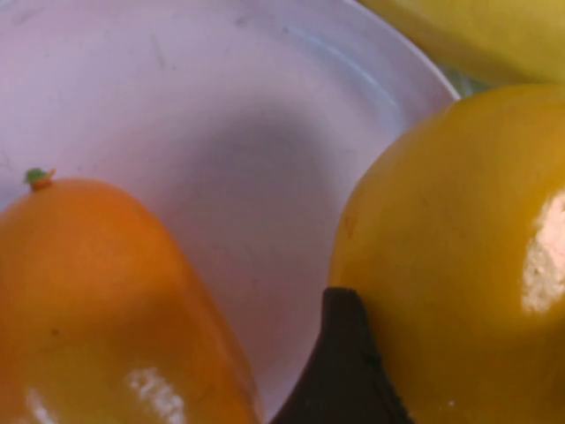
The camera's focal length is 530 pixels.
The fruit @ x=98, y=301: more than 200 mm from the lens or not? Reply YES or NO.
Answer:
NO
Which is further into the scene, the spot at x=420, y=208 or the spot at x=202, y=225?
Answer:
The spot at x=202, y=225
whats closer to the camera the spot at x=289, y=374 or the spot at x=312, y=51
Answer:
The spot at x=312, y=51
Is the spot at x=257, y=206 nearer than 300 mm to the camera or not? Reply YES or NO.
Answer:
YES
Depth to the spot at x=250, y=180, please.
Answer:
~173 mm
Distance of the spot at x=178, y=74 from the lens?
Answer:
~164 mm
how far apart the spot at x=312, y=51 and the fruit @ x=98, y=301
Answer:
~96 mm
